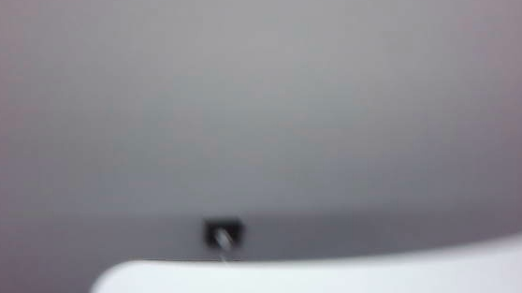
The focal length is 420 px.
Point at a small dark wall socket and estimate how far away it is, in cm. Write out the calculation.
Pixel: (224, 232)
Opposite edges: (204, 234), (242, 234)
Size in the image = 242 − 204 = 38 px
True size ≈ 9.3 cm
Depth = focal length × true size / size in the image = 420 × 9.3 / 38 = 102.8 cm
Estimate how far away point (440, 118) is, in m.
0.888
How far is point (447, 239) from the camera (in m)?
1.152
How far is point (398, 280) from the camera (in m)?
0.560
